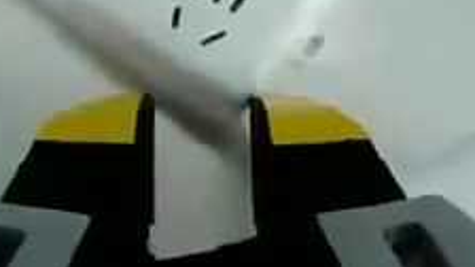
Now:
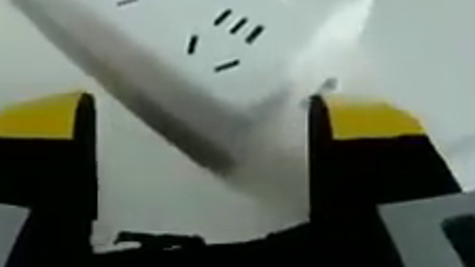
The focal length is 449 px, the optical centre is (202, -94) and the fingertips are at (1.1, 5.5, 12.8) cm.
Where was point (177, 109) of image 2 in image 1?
[167, 85]
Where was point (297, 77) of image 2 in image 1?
[285, 45]
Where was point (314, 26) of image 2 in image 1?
out of view
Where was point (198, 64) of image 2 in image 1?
[183, 38]
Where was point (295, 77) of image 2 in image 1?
[283, 45]
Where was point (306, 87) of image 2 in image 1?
[293, 55]
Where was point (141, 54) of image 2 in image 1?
[124, 29]
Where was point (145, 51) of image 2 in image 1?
[128, 26]
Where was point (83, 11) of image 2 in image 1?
out of view
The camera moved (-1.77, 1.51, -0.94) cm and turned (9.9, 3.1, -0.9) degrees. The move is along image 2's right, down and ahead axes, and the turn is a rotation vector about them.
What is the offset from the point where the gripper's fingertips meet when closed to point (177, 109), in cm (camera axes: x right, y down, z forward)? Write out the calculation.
Same point in image 1: (167, 85)
Lens distortion: large, but it mostly cancels out here
With the camera's turn undone = (167, 85) rotated by (-9.9, -3.1, 0.9) degrees = (134, 183)
Disparity in y = 183 - 109 = 74 px
Pixels from centre = 183 - (-94) = 277 px
Depth = (focal length * move down - pixels from centre * move ahead) / disparity = (449 * 1.51 - 277 * (-0.94)) / 74 = (677.99 - (-260.38)) / 74 = 938.37 / 74 = 12.7 cm
Right of the camera ≈ -0.8 cm
Down from the camera ≈ 6.2 cm
From the fingertips = (right, down, depth) - fingertips = (-0.8, 6.2, 12.7) - (1.1, 5.5, 12.8) = (-1.9, 0.7, -0.1) cm
Between the fingers? yes
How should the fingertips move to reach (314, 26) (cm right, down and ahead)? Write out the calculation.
Same point in image 1: out of view, so can't triangulate
Depth by eye ≈ 14.5 cm
Right of the camera ≈ 3.8 cm
Down from the camera ≈ 4.1 cm
From the fingertips = (right, down, depth) - fingertips = (3.8, 4.1, 14.5) - (1.1, 5.5, 12.8) = (2.7, -1.4, 1.7) cm
Between the fingers? no
